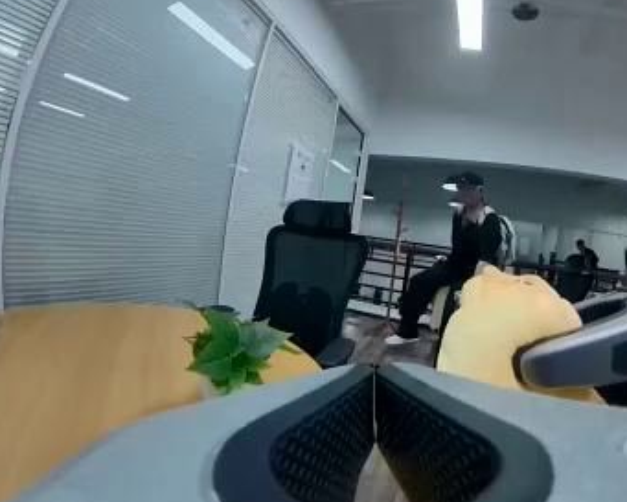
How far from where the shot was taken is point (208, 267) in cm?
165.1

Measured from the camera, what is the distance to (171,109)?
4.068 feet

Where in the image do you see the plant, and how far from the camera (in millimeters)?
(234, 346), 484 millimeters

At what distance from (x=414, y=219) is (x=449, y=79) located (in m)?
2.083

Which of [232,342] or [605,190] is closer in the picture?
[232,342]

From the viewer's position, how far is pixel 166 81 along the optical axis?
1.165 metres

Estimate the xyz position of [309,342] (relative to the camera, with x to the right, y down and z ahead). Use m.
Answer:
(-0.024, 0.412, 1.236)

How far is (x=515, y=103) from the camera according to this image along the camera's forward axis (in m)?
2.537

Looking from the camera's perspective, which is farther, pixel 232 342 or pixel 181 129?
pixel 181 129

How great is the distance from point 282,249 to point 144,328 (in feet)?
2.457

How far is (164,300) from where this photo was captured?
141.0 centimetres

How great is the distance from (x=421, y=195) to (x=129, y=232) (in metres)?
3.753

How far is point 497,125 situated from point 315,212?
291.6 cm

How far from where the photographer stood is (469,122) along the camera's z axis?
2.894m

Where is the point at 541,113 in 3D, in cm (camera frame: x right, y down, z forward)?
(269.4, -167.8, 238.7)

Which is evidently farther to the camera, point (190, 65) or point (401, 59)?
point (401, 59)

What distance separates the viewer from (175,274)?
4.777 feet

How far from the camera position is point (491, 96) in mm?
2675
